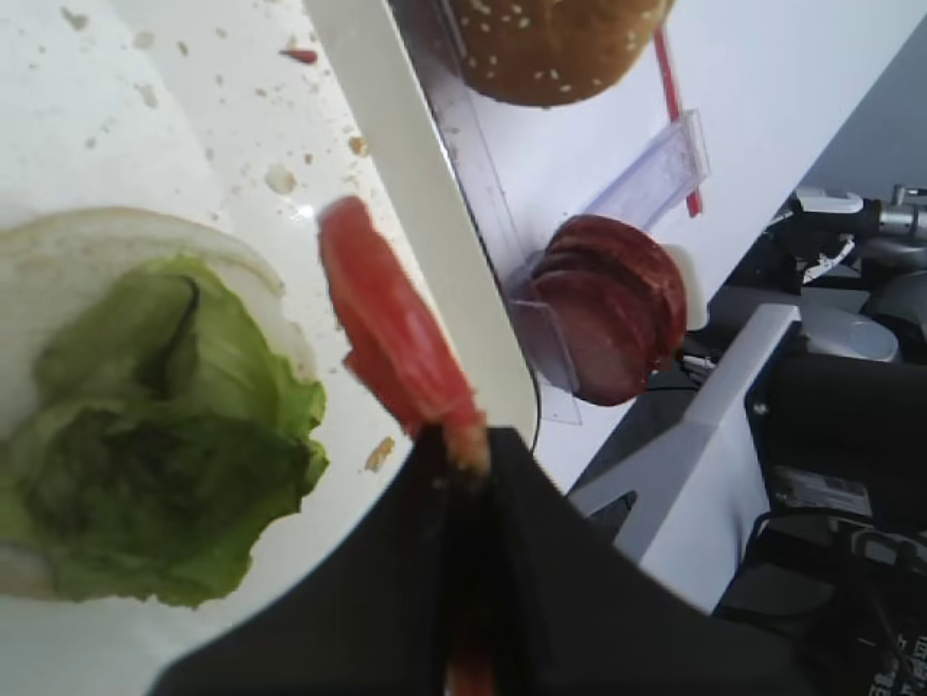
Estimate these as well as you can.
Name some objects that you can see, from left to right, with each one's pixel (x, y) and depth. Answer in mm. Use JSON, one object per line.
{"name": "sesame burger bun", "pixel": [55, 268], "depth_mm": 149}
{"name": "green lettuce leaf", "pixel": [168, 434], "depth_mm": 149}
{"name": "white tray", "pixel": [245, 119], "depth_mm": 190}
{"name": "sesame burger bun", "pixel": [522, 52], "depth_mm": 197}
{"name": "red salami slice", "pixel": [609, 331], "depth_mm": 236}
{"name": "red salami slice", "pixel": [627, 253], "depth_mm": 249}
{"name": "clear plastic holder", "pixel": [674, 163], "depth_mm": 353}

